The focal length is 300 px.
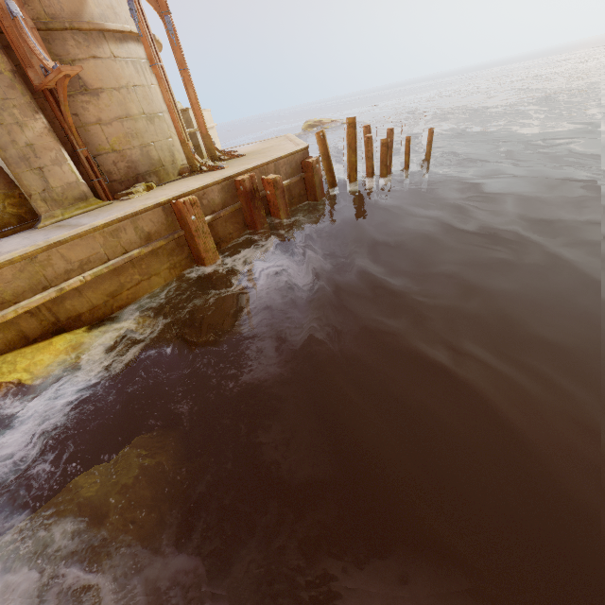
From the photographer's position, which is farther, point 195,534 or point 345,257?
point 345,257

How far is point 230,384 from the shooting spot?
490 centimetres

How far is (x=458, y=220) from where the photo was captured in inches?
331

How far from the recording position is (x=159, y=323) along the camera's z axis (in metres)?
6.27

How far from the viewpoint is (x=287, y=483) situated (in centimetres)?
344

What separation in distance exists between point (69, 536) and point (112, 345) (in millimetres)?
3109

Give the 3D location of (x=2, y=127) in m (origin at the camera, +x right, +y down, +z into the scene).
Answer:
(-5.70, -3.33, 5.75)

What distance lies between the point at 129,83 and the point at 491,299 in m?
9.47

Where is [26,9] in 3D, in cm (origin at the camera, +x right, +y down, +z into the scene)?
(-530, -563, 582)

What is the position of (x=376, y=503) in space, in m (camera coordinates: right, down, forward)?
(0.76, 2.06, 3.10)

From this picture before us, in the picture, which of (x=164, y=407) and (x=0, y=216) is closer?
(x=164, y=407)

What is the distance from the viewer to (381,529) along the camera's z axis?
291cm

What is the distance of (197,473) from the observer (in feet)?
11.0

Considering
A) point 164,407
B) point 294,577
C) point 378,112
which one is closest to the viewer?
point 294,577

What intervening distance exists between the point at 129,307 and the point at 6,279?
6.03 feet

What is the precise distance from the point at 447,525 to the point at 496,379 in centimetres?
201

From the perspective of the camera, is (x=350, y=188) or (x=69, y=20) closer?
(x=69, y=20)

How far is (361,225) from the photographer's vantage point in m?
9.51

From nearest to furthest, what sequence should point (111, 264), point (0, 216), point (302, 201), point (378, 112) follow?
1. point (111, 264)
2. point (0, 216)
3. point (302, 201)
4. point (378, 112)

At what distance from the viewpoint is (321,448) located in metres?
3.70

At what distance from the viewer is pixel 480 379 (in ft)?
13.4

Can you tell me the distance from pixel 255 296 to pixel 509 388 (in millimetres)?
5105

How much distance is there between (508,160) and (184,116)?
41.9ft
